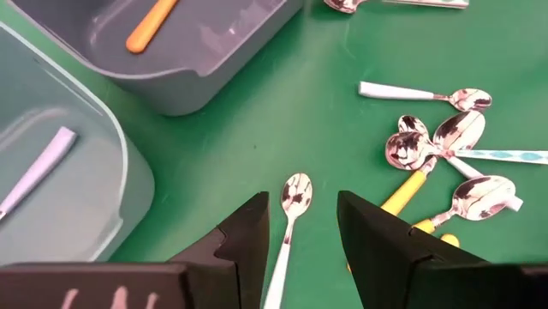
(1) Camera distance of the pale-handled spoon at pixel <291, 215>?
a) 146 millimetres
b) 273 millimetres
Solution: b) 273 millimetres
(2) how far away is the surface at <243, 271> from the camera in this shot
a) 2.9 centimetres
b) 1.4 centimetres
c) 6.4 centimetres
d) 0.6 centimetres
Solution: c) 6.4 centimetres
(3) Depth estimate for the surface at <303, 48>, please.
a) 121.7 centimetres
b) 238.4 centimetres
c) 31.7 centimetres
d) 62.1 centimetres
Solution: c) 31.7 centimetres
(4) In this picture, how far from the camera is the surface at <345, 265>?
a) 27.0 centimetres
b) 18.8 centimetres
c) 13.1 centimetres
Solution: a) 27.0 centimetres
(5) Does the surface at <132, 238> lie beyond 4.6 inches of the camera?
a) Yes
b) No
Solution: a) Yes
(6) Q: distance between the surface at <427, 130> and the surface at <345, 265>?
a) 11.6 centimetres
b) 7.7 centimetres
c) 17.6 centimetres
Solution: c) 17.6 centimetres
